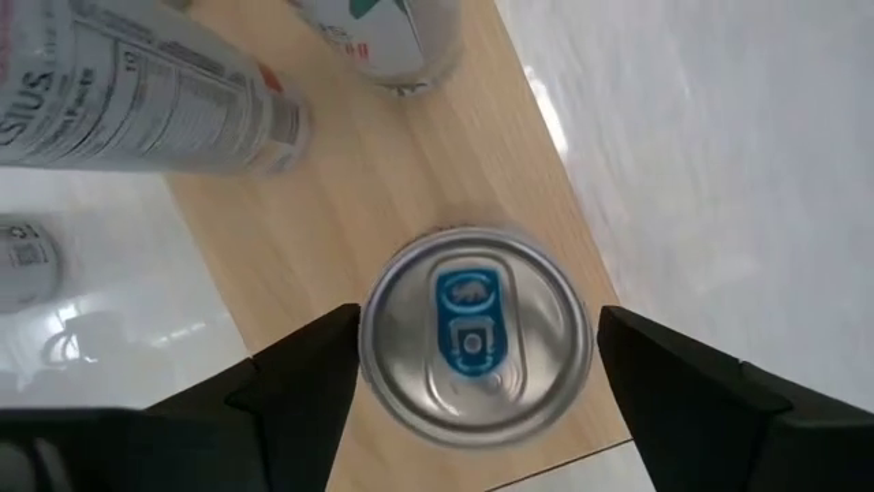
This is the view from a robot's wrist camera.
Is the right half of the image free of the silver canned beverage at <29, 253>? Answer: yes
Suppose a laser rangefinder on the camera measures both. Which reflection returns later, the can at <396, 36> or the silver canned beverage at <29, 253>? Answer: the silver canned beverage
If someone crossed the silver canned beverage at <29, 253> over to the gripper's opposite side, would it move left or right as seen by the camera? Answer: right
